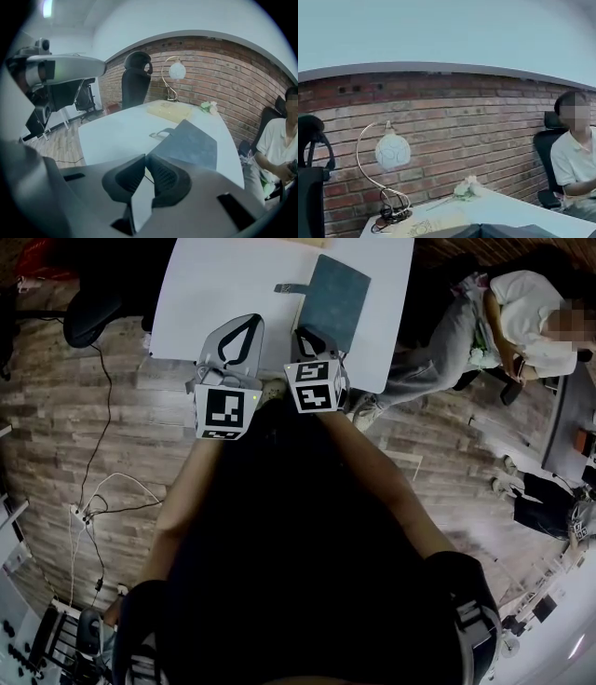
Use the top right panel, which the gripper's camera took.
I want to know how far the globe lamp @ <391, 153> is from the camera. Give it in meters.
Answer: About 0.564m
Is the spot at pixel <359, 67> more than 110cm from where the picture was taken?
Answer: No
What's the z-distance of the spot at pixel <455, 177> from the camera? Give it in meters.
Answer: About 0.826m
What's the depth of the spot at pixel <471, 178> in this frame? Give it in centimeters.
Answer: About 72.6cm
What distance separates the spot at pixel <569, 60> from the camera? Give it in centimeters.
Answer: About 126.5cm
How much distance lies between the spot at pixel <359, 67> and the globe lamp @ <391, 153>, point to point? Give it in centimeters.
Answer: About 45.1cm
